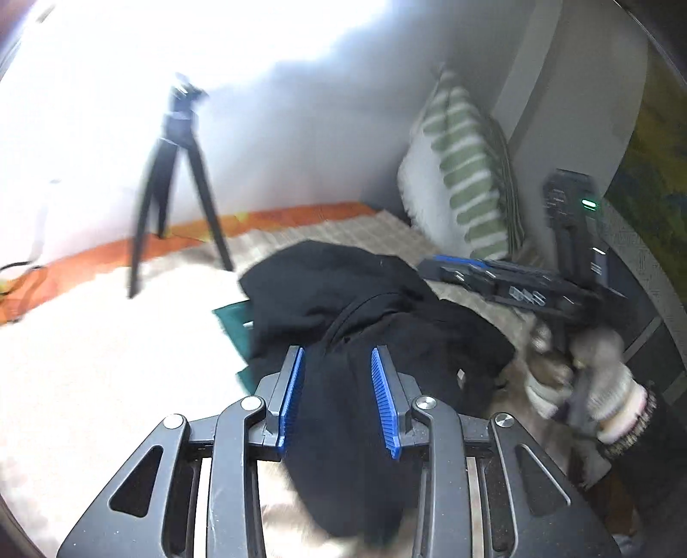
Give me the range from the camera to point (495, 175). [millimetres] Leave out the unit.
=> 483
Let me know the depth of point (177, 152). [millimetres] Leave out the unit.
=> 178
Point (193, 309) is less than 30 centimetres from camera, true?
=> Yes.
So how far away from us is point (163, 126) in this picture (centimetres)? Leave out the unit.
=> 16.0
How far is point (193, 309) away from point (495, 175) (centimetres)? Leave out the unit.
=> 61.6
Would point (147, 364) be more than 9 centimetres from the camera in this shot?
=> Yes.
